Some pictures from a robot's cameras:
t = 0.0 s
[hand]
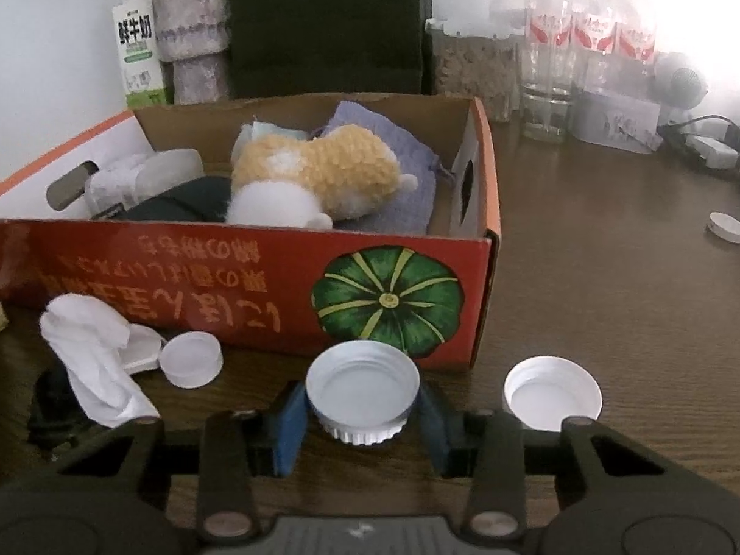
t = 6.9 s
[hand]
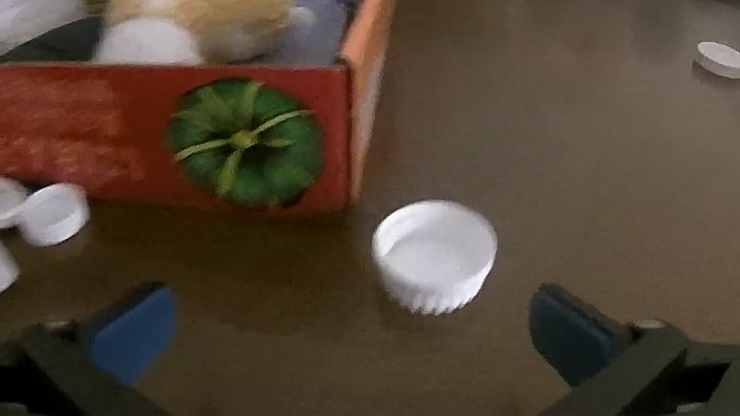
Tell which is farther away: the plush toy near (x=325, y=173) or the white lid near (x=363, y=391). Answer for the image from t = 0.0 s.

The plush toy

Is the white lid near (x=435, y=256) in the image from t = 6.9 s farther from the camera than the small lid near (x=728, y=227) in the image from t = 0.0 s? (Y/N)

N

